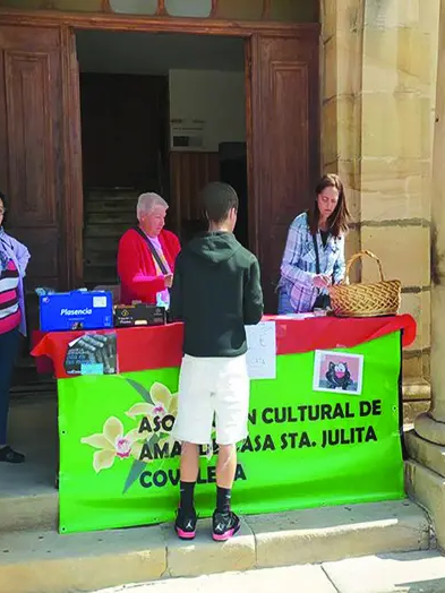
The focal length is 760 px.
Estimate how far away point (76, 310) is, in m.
4.031
